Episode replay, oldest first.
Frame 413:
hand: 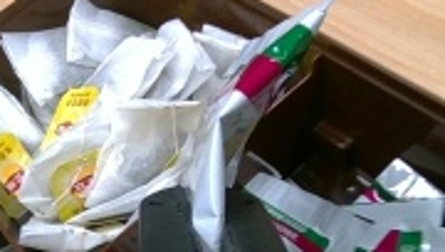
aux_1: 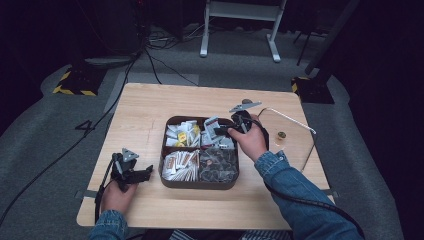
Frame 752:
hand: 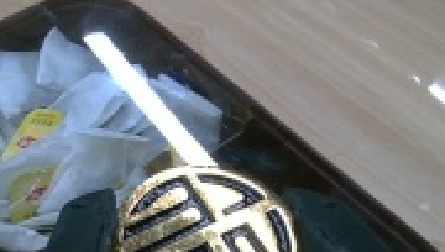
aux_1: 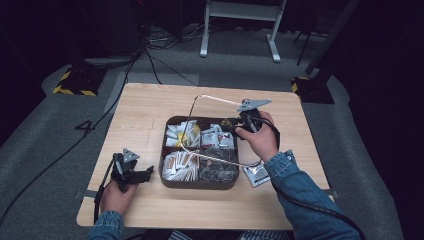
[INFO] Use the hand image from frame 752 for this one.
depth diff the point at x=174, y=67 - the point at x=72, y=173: 0.039 m
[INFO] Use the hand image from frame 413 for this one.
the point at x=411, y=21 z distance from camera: 0.281 m
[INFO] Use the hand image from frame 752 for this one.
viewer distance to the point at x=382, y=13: 0.380 m
